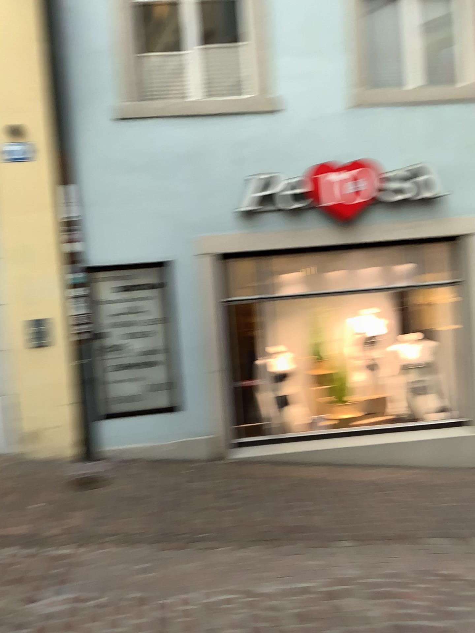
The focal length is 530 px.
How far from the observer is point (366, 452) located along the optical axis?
480cm

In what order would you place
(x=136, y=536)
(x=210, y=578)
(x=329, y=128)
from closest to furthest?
(x=210, y=578)
(x=136, y=536)
(x=329, y=128)

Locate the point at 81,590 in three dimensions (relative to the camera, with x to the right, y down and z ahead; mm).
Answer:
(-759, 1381, 2588)

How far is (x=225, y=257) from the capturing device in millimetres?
4711

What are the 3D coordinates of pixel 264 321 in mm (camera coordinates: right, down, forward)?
(264, 111, 4914)

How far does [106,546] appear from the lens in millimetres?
3064

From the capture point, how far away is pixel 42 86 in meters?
4.40

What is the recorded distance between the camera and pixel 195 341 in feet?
15.4

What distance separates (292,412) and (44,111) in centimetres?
341

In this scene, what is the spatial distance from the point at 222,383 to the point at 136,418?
0.82 m

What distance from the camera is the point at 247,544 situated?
3.18 metres

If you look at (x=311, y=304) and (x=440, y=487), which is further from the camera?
(x=311, y=304)

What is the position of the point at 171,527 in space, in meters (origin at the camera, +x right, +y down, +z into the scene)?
(-0.42, 1.38, 3.36)

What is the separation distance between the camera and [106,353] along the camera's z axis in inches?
182

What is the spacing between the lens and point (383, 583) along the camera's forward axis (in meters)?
2.79

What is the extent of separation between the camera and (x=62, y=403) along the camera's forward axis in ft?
14.8

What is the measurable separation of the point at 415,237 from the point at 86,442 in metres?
3.40

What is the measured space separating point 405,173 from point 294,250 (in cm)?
116

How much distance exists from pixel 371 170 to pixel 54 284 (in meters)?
2.90

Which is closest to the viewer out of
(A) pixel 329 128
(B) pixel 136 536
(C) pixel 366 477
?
(B) pixel 136 536

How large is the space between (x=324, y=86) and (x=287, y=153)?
26.4 inches

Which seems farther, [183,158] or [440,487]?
[183,158]
